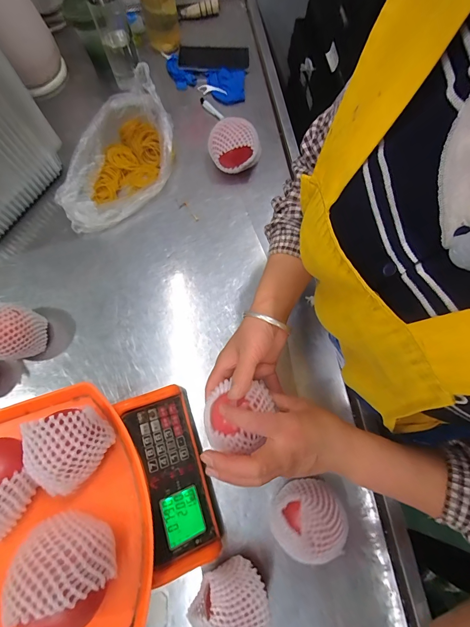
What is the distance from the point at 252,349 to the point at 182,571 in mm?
288

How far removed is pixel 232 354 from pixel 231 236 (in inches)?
12.08

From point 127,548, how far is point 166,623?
6.57 inches

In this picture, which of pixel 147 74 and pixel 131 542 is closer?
pixel 131 542

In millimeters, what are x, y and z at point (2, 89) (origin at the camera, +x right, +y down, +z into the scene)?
(-349, -335, 470)

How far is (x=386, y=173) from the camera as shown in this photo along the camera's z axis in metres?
0.22

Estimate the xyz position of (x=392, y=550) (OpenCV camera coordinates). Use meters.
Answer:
(0.223, 0.337, 0.446)

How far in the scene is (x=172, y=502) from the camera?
41.9 cm

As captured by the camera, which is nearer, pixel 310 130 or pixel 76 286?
pixel 310 130

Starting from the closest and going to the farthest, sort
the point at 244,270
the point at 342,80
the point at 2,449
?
the point at 2,449
the point at 244,270
the point at 342,80

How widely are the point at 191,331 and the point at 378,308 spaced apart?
36.6 cm

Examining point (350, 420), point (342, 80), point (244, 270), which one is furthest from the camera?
point (342, 80)

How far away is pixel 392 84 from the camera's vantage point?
0.678ft

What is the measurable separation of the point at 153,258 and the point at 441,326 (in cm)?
49.6

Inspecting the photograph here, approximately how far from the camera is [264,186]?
0.62 m

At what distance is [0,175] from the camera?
0.53 m

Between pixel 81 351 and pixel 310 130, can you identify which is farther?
pixel 81 351

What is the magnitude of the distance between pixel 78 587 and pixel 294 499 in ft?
0.80

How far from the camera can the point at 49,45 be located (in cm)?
64.5

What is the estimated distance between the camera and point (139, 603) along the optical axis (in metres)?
0.33

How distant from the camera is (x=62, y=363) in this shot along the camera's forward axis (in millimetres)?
531

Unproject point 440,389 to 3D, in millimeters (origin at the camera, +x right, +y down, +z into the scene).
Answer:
(136, 51, 208)

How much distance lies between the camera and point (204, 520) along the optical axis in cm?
42.9
